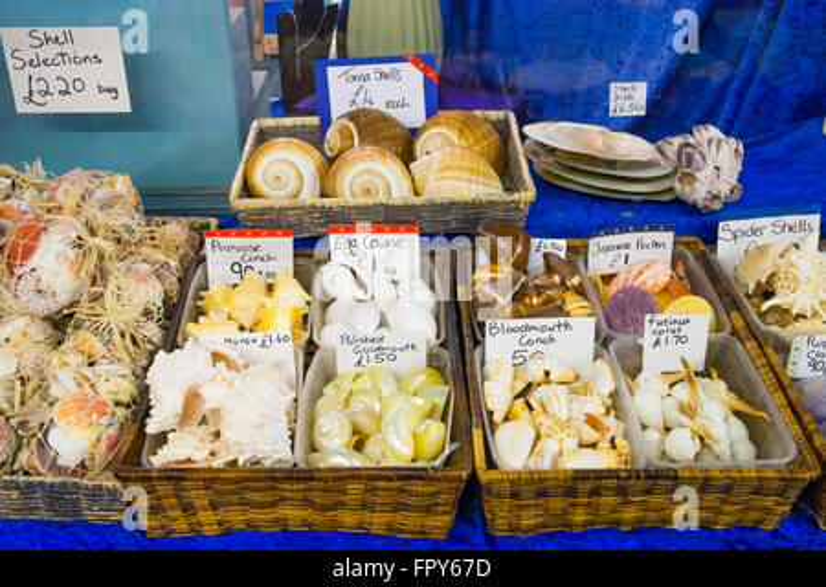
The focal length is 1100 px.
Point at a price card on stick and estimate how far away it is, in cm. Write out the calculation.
Position in the image: (542, 340)
Opposite edges: (485, 338), (591, 343)
Span in the image = √((591 − 485)² + (343 − 338)²) = 106 px
Actual span ≈ 12.2 cm
Distance = focal length × actual span ÷ span in the image = 1100 × 12.2 ÷ 106 = 126.6 cm
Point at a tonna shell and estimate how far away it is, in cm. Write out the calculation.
Position in the image: (461, 136)
Opposite edges: (419, 129), (503, 143)
Span in the image = √((503 − 419)² + (143 − 129)²) = 85 px
Actual span ≈ 11.7 cm
Distance = focal length × actual span ÷ span in the image = 1100 × 11.7 ÷ 85 = 151.4 cm
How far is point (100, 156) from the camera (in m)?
1.570
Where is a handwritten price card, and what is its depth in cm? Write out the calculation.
Position in the image: (379, 87)
Opposite edges: (316, 87), (437, 87)
Span in the image = 437 − 316 = 121 px
Actual span ≈ 16.9 cm
Distance = focal length × actual span ÷ span in the image = 1100 × 16.9 ÷ 121 = 153.6 cm
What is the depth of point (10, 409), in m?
1.209
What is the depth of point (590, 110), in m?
1.752
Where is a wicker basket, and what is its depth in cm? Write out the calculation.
Position in the image: (309, 488)
Opposite edges: (125, 485), (470, 470)
Span in the image = √((470 − 125)² + (485 − 470)²) = 345 px
Actual span ≈ 35.6 cm
Distance = focal length × actual span ÷ span in the image = 1100 × 35.6 ÷ 345 = 113.5 cm
